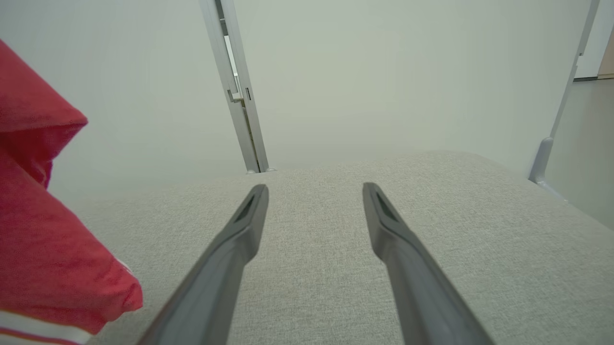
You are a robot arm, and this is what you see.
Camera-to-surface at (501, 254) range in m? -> 0.242 meters
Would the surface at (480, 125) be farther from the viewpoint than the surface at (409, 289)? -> yes
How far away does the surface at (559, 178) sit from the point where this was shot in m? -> 0.773 meters
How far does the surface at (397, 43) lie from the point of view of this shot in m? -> 0.633 meters
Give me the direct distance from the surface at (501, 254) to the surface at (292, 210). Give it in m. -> 0.247 meters
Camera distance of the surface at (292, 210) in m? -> 0.342 meters
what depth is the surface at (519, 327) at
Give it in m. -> 0.182 meters
